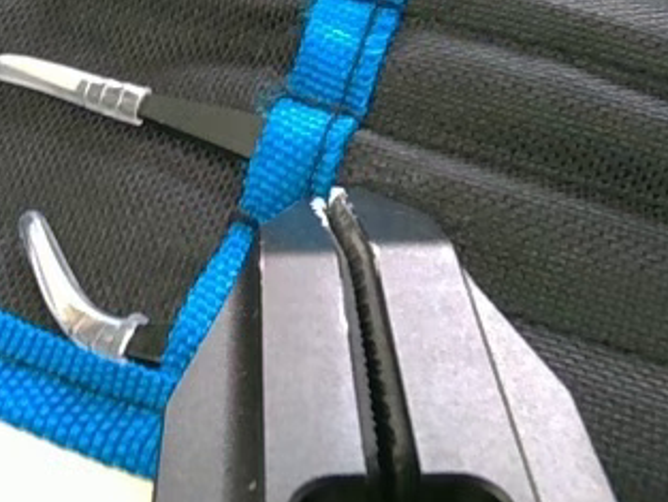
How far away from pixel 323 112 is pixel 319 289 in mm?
54

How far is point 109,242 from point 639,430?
66 millimetres

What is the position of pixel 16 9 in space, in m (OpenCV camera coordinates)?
(-0.051, -0.038, 0.126)

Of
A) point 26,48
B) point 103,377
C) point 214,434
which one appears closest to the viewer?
point 214,434

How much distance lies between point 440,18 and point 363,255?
6.5 centimetres

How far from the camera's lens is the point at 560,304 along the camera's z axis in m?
0.113

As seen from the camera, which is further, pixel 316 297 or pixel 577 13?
pixel 577 13

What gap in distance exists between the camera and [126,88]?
114 mm

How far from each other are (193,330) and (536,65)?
61 mm

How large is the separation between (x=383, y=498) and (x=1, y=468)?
2.21 inches

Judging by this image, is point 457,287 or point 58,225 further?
point 58,225

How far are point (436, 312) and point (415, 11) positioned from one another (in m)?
0.068

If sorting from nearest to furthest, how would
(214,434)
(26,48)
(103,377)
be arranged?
(214,434)
(103,377)
(26,48)

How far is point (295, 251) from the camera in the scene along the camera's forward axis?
74 mm

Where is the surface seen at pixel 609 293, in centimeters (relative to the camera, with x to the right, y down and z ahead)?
(3.5, 0.5, 11.3)

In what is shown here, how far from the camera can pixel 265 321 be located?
0.218 feet

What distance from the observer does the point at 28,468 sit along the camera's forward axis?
9.6cm

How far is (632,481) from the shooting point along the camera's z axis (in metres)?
0.098

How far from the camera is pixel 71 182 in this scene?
10.8 centimetres

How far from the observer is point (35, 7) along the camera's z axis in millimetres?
127

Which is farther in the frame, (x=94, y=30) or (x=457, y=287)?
(x=94, y=30)

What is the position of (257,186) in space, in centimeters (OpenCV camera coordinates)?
(-1.1, -0.9, 11.4)

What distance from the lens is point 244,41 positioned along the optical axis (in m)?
0.116
